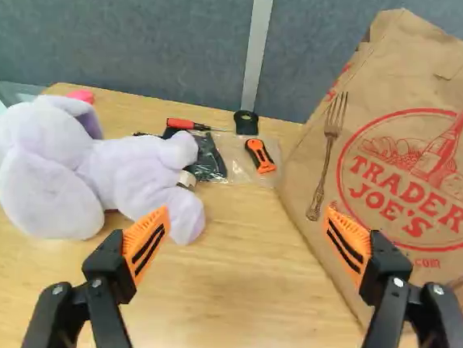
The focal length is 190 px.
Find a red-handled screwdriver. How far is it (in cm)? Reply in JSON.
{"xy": [172, 122], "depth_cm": 49.0}
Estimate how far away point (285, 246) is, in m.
0.359
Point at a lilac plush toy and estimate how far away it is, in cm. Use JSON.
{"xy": [61, 175], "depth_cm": 22.8}
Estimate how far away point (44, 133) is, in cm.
22.4
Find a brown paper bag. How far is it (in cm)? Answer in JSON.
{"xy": [411, 169], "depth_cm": 25.0}
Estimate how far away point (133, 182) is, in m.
0.285
